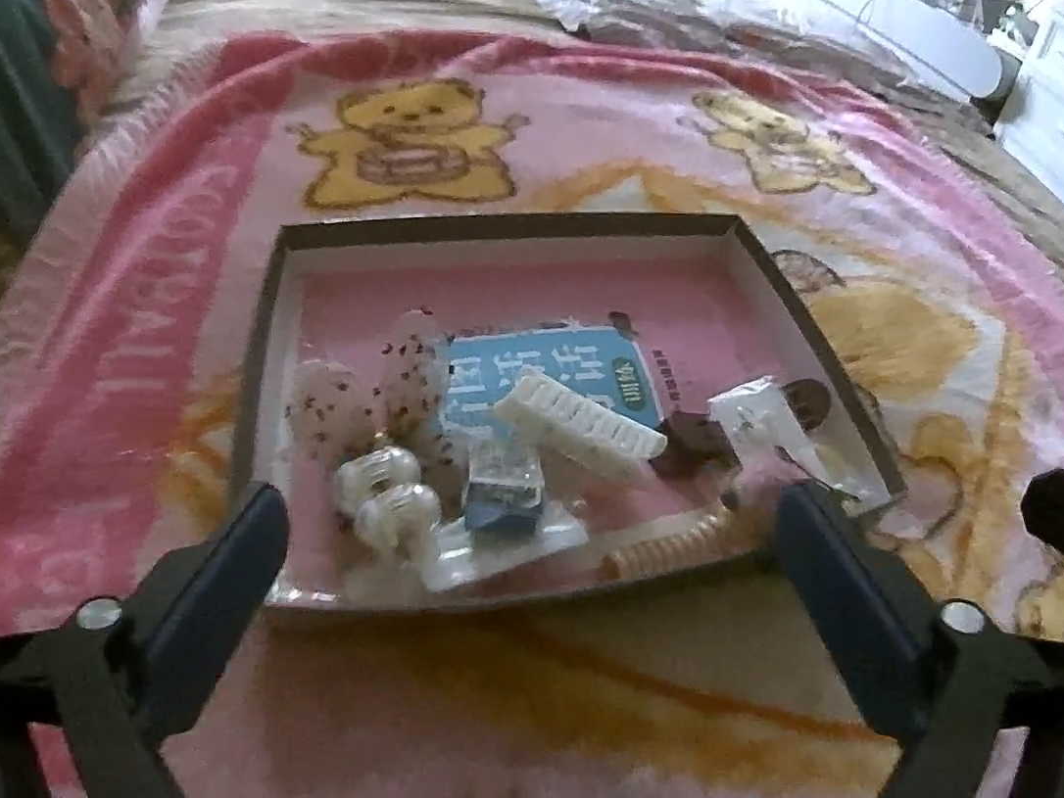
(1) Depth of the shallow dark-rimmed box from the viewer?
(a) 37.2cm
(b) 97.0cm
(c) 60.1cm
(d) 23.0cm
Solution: a
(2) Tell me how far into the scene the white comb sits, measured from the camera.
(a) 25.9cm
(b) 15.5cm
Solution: a
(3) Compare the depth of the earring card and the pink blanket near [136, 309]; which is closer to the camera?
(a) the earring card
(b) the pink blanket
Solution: a
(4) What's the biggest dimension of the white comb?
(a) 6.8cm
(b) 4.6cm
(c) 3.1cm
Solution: a
